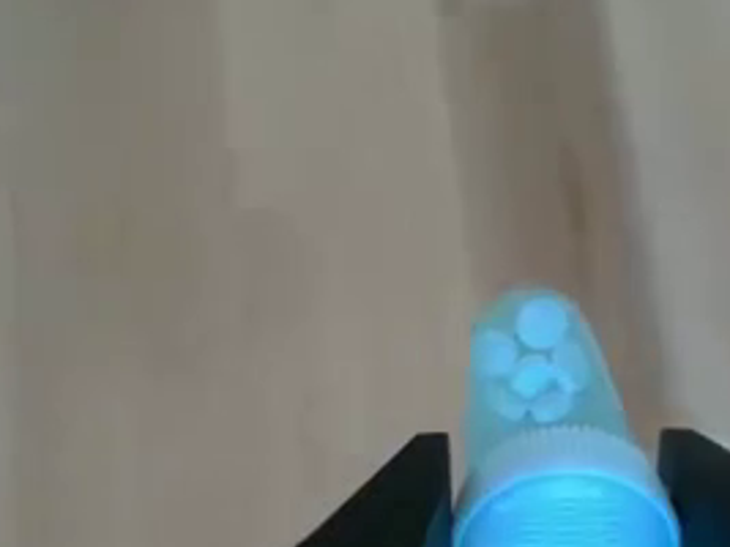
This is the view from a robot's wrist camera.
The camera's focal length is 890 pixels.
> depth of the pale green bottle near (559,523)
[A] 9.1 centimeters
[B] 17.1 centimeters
A
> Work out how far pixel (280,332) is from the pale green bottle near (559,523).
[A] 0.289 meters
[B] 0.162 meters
A
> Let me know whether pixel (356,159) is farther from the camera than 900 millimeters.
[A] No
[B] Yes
A
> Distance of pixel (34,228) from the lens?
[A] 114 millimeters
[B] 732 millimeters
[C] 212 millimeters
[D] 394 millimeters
D
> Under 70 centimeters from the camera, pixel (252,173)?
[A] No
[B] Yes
B
